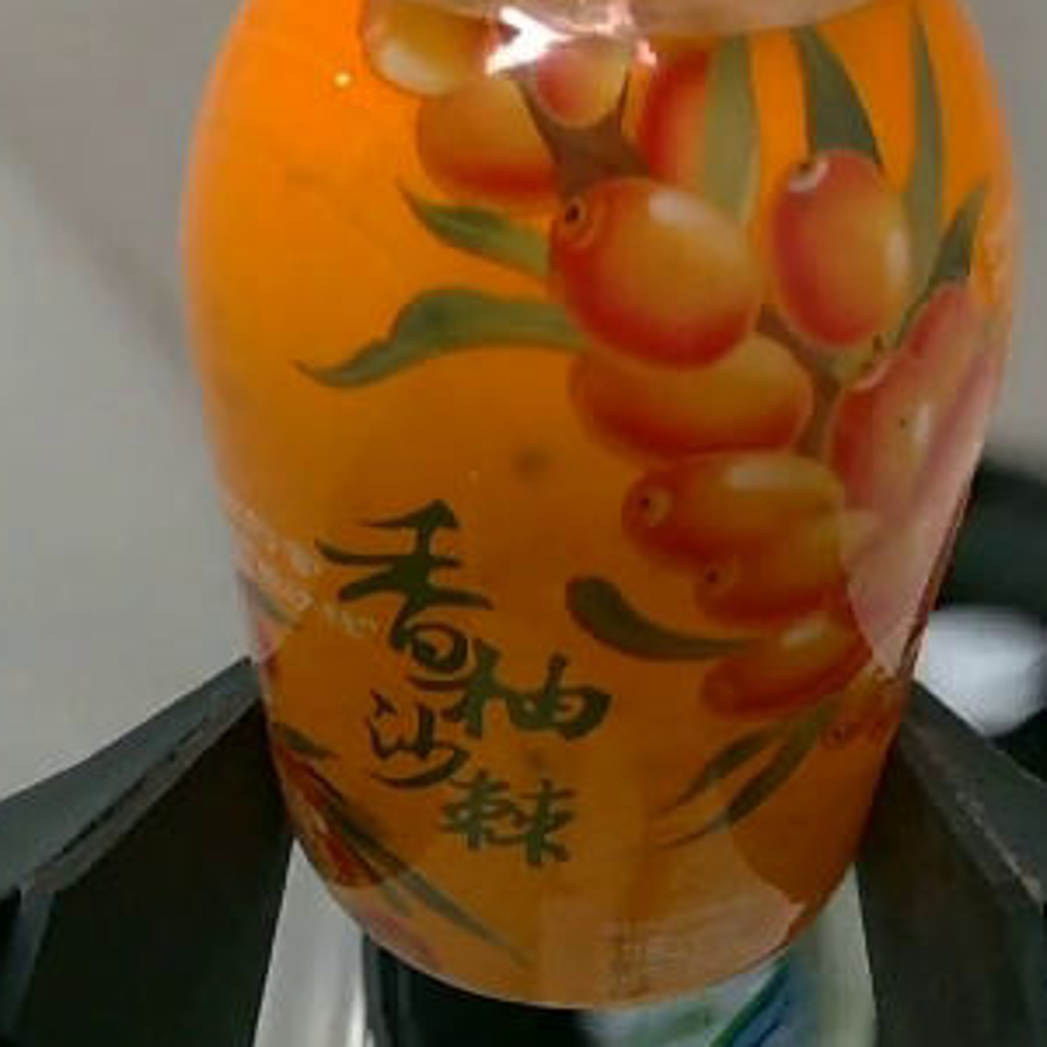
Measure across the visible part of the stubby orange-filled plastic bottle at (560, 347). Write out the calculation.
Real size ≈ 5.7 cm
Edges: (197, 347), (1006, 347)
Size in pixels = 1006 - 197 = 809 px
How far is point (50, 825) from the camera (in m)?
0.10
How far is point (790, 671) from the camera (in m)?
0.10
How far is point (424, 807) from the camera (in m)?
0.11
